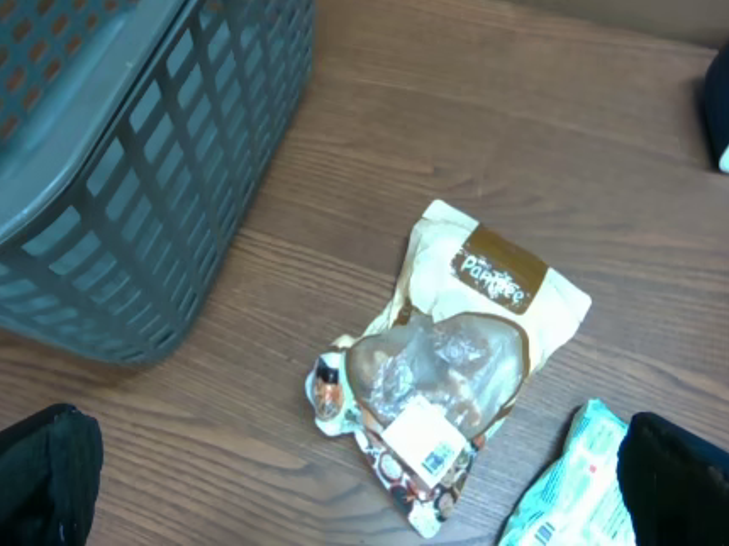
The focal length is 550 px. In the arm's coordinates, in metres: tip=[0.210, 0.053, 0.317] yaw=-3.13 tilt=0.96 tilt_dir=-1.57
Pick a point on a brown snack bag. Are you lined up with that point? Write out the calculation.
Brown snack bag: at (414, 385)
Spot straight below the gripper: (347, 519)
Gap right in the picture ≈ 0.046 m
Gap up in the picture ≈ 0.083 m
Picture right, in the arm's axes = (cos(yaw), sin(yaw)) = (cos(-3.13), sin(-3.13)) = (-1.000, -0.012)
Picture up, in the arm's axes = (-sin(yaw), cos(yaw)) = (0.012, -1.000)
Move = gap right * picture right + gap up * picture up = 0.046 * (-1.000, -0.012) + 0.083 * (0.012, -1.000) = (-0.045, -0.084) m
Goal = tip + move = (0.210, 0.053) + (-0.045, -0.084) = (0.165, -0.031) m
Distance to move = sqrt((-0.045)^2 + (-0.084)^2) = 0.095 m
Lined up (within 0.02 m)? 0.095 >= 0.02, so no
